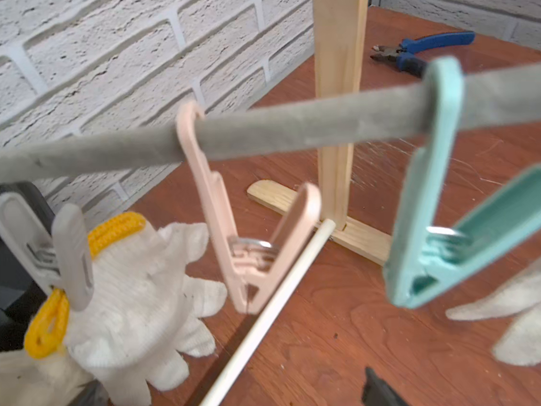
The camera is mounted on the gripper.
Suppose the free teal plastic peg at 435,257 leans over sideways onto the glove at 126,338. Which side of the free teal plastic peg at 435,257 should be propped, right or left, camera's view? Left.
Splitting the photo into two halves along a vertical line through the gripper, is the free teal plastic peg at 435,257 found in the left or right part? Right.
